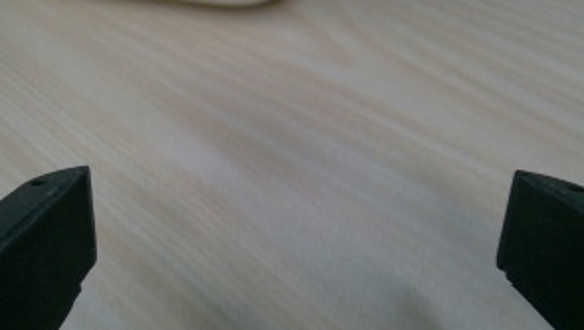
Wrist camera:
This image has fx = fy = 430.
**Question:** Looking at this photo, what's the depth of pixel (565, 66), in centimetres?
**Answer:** approx. 16.8 centimetres

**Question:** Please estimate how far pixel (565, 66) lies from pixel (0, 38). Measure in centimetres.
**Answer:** approx. 22.5 centimetres

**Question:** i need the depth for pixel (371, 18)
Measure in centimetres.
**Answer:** approx. 17.8 centimetres

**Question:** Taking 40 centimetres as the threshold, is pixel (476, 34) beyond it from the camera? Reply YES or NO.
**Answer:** NO

